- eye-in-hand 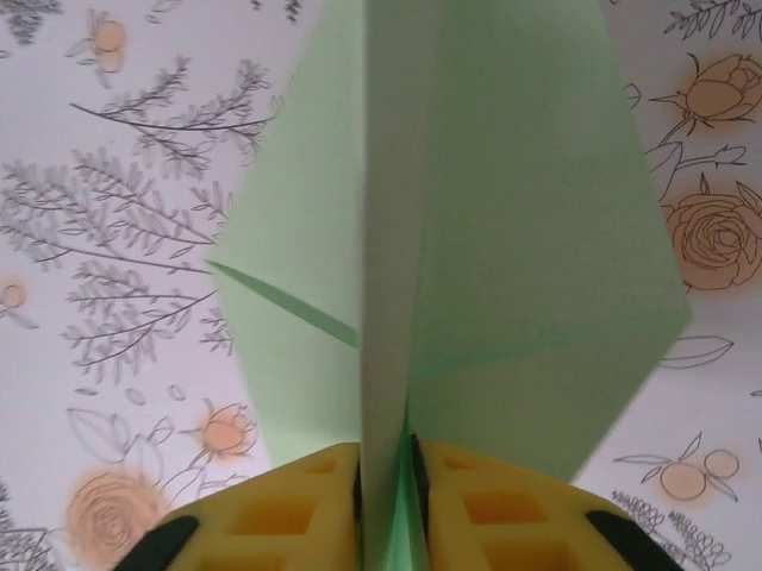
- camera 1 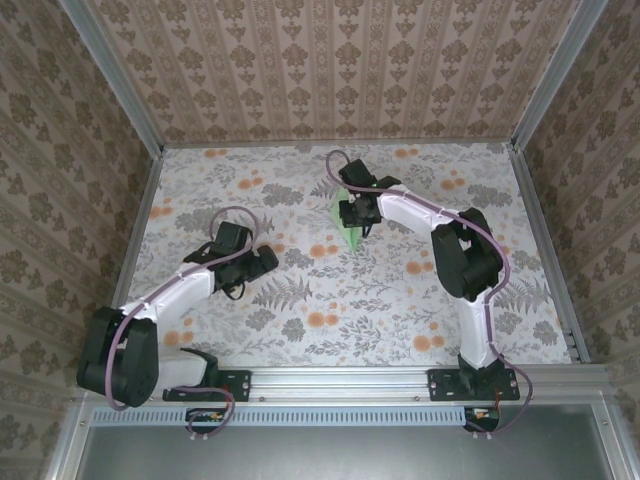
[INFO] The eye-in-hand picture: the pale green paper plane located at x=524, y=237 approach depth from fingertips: 40 millimeters.
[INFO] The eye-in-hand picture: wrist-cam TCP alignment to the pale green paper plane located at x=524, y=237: Right by 34 millimeters, then up by 34 millimeters.
